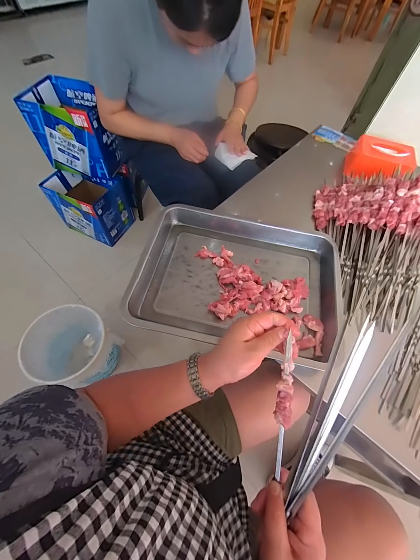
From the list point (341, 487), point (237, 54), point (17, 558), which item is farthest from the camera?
point (237, 54)

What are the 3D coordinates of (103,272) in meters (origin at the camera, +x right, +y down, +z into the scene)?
(-0.514, -0.037, 1.111)

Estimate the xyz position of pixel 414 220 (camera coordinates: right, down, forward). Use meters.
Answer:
(0.415, -0.121, 0.466)

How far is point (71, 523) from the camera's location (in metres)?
0.14

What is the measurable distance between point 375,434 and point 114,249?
3.759ft

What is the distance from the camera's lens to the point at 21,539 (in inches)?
4.60

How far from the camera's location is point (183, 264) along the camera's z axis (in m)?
0.48

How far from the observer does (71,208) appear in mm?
1033

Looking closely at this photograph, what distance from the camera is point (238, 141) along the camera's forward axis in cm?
76.4

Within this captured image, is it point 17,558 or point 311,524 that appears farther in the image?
point 311,524

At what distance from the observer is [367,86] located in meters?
1.11

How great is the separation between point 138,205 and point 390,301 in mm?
1150

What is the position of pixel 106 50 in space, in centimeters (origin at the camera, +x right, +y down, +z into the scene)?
(-28.1, -62.0, 62.1)

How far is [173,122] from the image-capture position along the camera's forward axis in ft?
2.57

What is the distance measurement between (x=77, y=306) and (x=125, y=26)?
2.578ft

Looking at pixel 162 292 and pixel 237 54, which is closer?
pixel 162 292

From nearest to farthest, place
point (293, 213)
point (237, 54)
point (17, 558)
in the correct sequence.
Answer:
point (17, 558), point (293, 213), point (237, 54)

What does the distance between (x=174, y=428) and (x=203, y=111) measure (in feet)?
3.04

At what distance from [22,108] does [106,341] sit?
0.88m

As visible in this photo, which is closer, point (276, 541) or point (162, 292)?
point (276, 541)

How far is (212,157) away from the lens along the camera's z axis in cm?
76.6

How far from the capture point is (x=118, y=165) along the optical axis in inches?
40.27

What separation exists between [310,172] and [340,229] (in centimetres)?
21.2
